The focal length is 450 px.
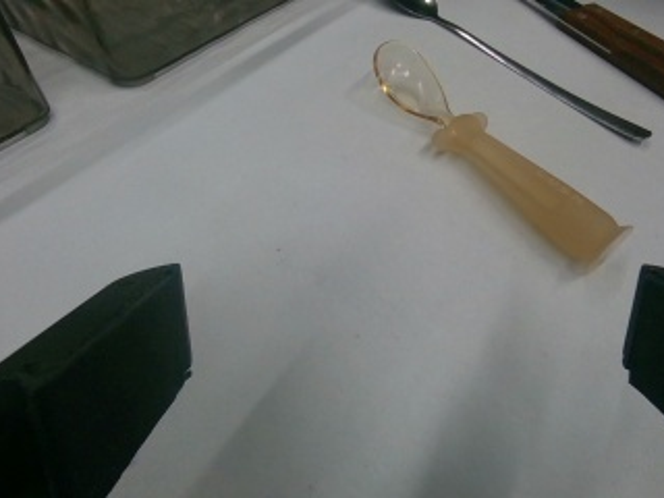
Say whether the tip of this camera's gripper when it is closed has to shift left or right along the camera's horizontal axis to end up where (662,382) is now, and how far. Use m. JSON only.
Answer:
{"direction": "right", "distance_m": 0.035}

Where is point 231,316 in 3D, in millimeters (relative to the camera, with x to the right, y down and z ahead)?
(-30, 20, 137)

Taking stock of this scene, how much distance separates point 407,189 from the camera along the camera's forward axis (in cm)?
17.2

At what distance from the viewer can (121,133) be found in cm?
18.3

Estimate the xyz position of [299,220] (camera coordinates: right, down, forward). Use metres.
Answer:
(-0.011, -0.010, 0.160)

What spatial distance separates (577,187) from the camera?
0.582 feet

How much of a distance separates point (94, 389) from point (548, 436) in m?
0.111

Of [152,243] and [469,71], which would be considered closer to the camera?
[152,243]

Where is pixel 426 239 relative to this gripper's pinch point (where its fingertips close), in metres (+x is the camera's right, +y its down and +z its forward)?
(0.015, -0.011, 0.045)

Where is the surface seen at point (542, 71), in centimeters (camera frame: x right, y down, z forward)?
(11.1, -9.3, 22.8)

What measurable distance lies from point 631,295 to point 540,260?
1.27 inches

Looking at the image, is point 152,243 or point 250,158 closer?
point 152,243

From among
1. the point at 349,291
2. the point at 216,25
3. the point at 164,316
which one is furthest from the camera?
the point at 216,25

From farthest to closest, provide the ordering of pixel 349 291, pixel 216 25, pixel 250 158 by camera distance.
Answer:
pixel 216 25, pixel 250 158, pixel 349 291

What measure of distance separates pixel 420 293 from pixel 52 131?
0.505 ft

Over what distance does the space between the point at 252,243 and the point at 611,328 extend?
0.121 metres

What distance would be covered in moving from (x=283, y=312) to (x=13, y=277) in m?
0.082

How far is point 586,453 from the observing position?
11.6 cm

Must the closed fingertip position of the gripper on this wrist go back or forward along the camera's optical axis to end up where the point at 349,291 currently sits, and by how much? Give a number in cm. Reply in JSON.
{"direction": "forward", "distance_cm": 3.1}

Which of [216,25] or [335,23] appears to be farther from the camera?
[335,23]

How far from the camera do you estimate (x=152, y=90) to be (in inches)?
7.91

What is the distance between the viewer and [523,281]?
0.148 meters

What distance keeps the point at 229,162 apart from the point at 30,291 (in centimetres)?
7.7

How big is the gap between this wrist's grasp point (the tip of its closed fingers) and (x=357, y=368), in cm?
3.3

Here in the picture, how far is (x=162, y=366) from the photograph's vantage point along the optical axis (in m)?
0.082

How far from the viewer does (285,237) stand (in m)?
0.156

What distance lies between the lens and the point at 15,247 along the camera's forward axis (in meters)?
0.149
